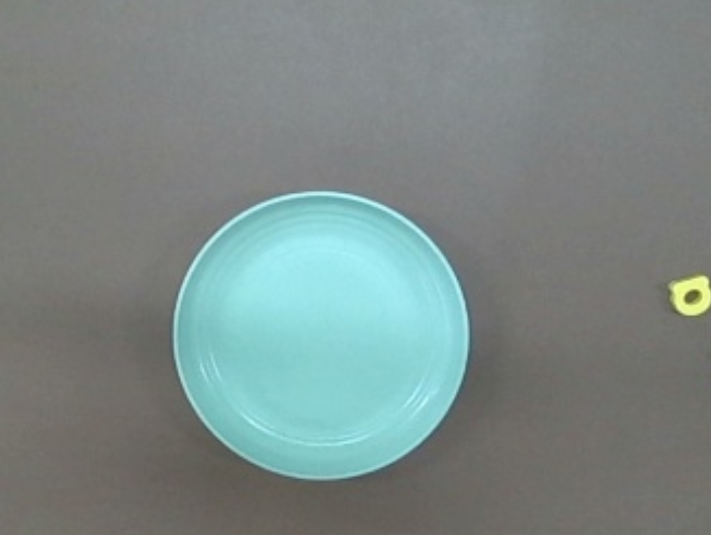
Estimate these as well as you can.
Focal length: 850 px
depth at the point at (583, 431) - 603 millimeters
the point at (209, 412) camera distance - 575 millimeters
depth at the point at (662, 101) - 573 millimeters
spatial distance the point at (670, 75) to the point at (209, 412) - 373 millimeters
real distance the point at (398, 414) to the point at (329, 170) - 173 millimeters
